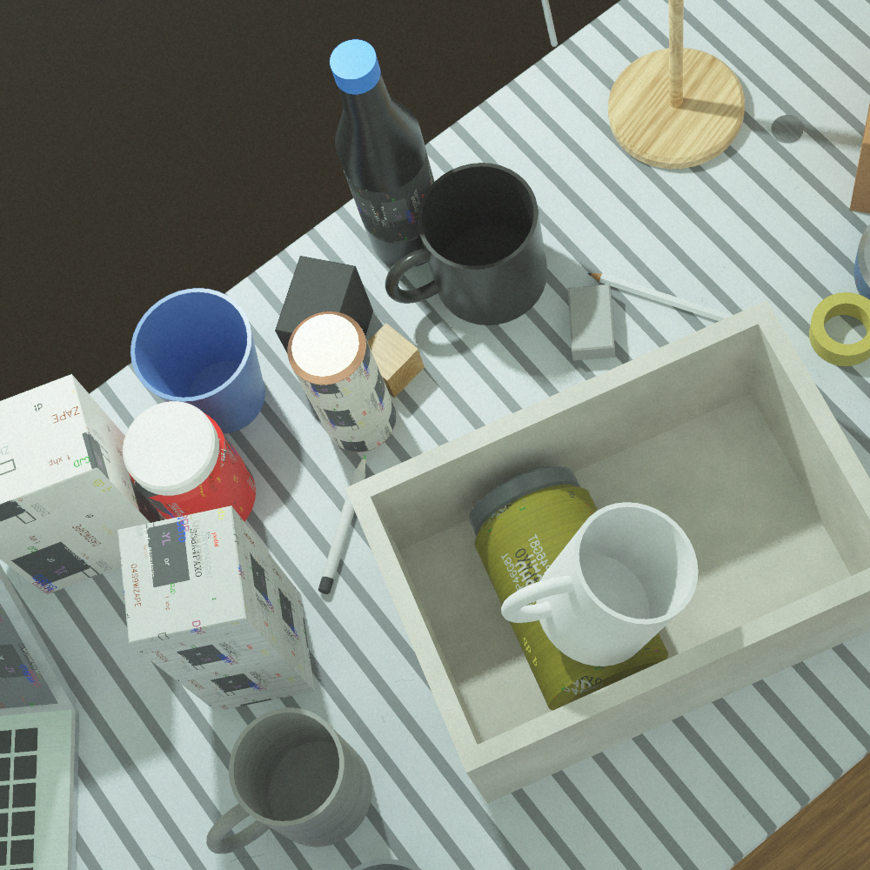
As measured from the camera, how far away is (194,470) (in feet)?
3.495

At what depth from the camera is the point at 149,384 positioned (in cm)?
111.1

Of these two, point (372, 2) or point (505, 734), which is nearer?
point (505, 734)

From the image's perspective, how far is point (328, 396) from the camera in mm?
1072

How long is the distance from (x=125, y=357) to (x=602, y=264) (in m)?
0.812

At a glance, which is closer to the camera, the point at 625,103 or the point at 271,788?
the point at 271,788

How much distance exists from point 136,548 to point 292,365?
0.174 meters

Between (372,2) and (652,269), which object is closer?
(652,269)

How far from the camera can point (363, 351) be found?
105.7 cm

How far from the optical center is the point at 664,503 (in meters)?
1.125

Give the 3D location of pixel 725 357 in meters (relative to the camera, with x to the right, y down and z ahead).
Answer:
(0.193, -0.052, 1.065)

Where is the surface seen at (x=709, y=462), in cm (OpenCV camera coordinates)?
(19.4, 1.9, 113.1)

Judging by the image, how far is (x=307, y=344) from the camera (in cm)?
106.2

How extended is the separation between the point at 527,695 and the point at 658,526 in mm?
183

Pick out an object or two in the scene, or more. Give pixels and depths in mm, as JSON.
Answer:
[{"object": "box", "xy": [63, 486], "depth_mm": 1021}, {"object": "pen", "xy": [340, 534], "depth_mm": 1143}]

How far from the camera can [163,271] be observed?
177.3cm

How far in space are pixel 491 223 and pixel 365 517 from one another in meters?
0.302

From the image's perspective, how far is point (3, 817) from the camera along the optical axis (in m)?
1.097
